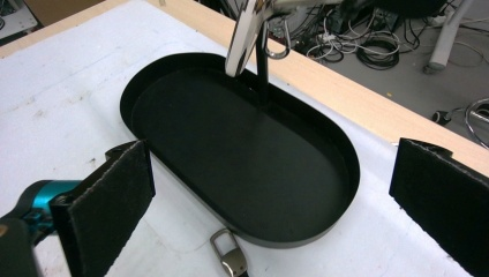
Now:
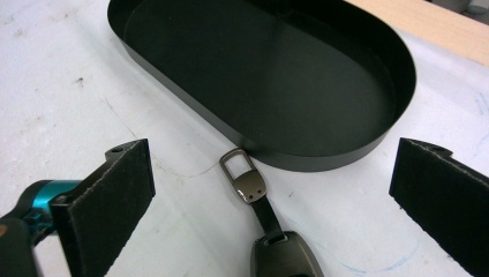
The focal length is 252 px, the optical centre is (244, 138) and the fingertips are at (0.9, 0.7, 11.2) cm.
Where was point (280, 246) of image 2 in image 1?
out of view
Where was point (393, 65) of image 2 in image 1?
[347, 155]
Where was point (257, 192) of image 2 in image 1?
[240, 268]
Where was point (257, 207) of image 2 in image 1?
out of view
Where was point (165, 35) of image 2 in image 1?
[166, 120]
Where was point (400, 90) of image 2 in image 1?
[352, 177]
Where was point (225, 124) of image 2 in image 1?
[213, 209]
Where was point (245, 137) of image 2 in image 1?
[229, 223]
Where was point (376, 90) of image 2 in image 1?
[334, 176]
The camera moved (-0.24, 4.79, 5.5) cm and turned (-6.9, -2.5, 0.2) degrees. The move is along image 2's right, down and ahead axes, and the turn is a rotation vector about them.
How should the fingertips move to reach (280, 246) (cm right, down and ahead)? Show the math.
In image 1: out of view, so can't triangulate
Estimated depth ~ 14.4 cm
Right of the camera = (x - centre x) * depth / focal length = (280 - 244) * 14.4 / 252 = 2.1 cm
Down from the camera = (y - centre y) * depth / focal length = (246 - 138) * 14.4 / 252 = 6.2 cm
Offset = (right, down, depth) - fingertips = (2.1, 6.2, 14.4) - (0.9, 0.7, 11.2) = (1.2, 5.5, 3.2) cm
If I closed now, would that point be between the fingertips? no
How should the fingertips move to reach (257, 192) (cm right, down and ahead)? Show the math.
In image 1: (240, 268)
Lens distortion: small
Without the rotation = (240, 268) rotated by (6.9, 2.5, -0.2) degrees = (251, 232)
Shift in y = 232 - 192 = 40 px
Pixels from centre = 232 - 138 = 94 px
Depth = (focal length * move down - pixels from centre * move ahead) / shift = (252 * 4.79 - 94 * 5.5) / 40 = (1207.08 - 517) / 40 = 690.08 / 40 = 17.3 cm
Right of the camera = (x - centre x) * depth / focal length = (257 - 244) * 17.3 / 252 = 0.9 cm
Down from the camera = (y - centre y) * depth / focal length = (192 - 138) * 17.3 / 252 = 3.7 cm
Offset = (right, down, depth) - fingertips = (0.9, 3.7, 17.3) - (0.9, 0.7, 11.2) = (0.0, 3.0, 6.1) cm
If I closed now, would that point be between the fingertips? no
